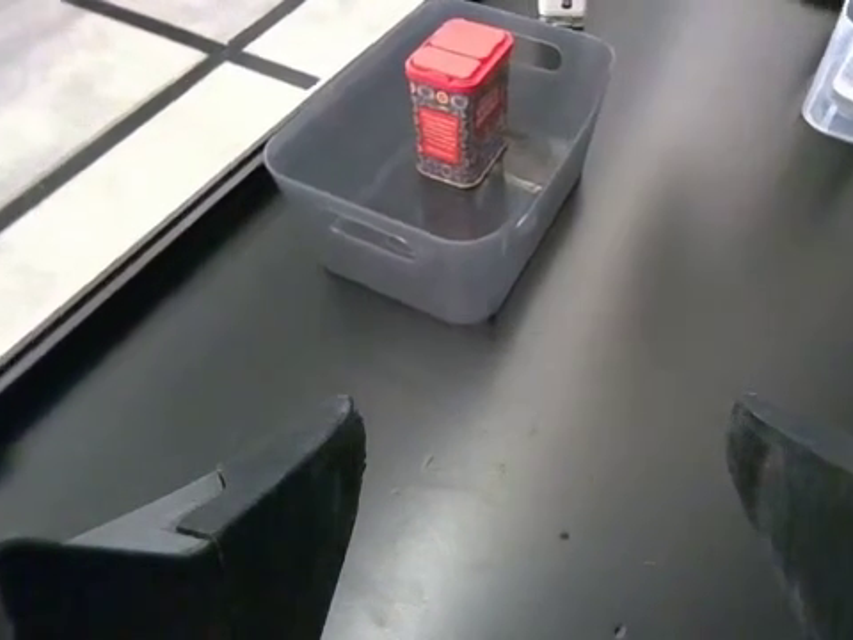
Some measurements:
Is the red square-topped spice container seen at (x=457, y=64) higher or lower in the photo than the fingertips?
higher
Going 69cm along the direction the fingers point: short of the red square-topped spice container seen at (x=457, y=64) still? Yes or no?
no
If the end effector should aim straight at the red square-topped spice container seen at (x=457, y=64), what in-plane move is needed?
left 3.2cm / up 8.5cm
